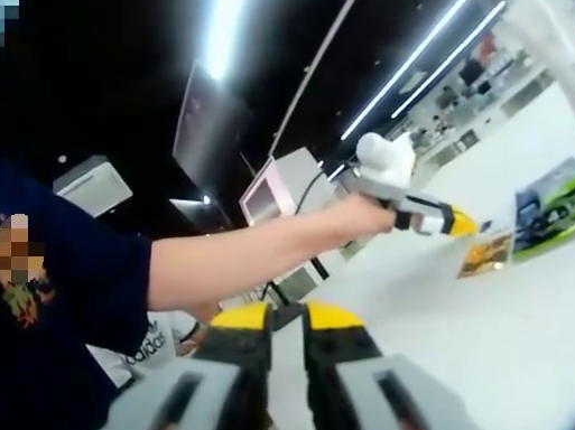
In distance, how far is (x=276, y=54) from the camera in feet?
7.71

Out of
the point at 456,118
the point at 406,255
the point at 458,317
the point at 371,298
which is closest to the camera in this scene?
the point at 458,317

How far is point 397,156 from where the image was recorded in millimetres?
244

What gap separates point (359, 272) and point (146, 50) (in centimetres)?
235.2

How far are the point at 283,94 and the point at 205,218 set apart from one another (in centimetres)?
239.6

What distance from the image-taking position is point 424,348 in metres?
0.15

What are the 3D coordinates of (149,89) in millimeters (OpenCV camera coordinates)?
(-1414, -1269, 1846)

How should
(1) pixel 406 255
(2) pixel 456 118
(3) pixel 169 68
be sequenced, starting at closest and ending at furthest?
(1) pixel 406 255, (3) pixel 169 68, (2) pixel 456 118

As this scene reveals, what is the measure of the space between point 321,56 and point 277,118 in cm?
130.8

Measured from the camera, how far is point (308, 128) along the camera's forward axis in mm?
4337

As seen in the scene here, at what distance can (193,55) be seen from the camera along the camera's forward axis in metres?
1.80

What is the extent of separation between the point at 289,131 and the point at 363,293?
163.75 inches

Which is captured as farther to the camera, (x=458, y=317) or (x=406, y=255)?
(x=406, y=255)

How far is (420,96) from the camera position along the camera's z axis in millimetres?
3777

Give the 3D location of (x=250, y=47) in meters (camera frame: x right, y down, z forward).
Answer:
(-0.407, -1.841, 2.092)

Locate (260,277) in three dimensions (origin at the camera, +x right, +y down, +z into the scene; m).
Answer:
(-0.035, 0.082, 0.300)

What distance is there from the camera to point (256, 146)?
405.8 cm

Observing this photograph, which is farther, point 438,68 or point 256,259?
point 438,68

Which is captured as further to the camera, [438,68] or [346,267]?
[438,68]

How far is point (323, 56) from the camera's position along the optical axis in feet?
8.88

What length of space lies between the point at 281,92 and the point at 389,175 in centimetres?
330.7

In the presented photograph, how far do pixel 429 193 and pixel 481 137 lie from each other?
1.69 metres

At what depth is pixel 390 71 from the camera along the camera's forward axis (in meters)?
3.54
